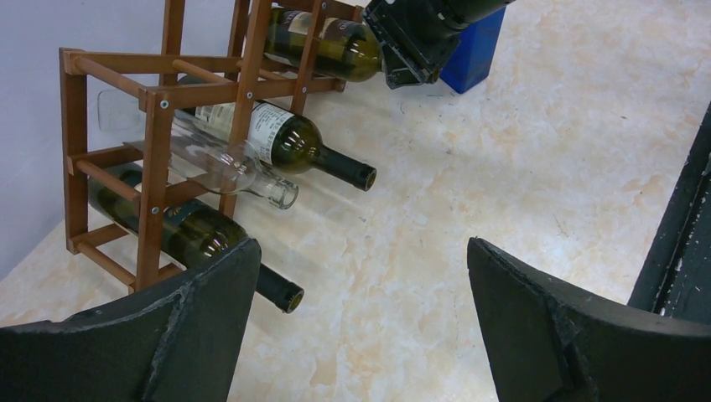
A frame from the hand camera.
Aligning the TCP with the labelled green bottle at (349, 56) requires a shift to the left.
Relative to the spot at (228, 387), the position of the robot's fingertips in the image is higher.
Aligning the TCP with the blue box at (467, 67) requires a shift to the right.
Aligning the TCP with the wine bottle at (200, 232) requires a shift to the left.
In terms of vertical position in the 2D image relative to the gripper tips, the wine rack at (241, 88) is further up.
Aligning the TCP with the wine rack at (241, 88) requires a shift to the left.
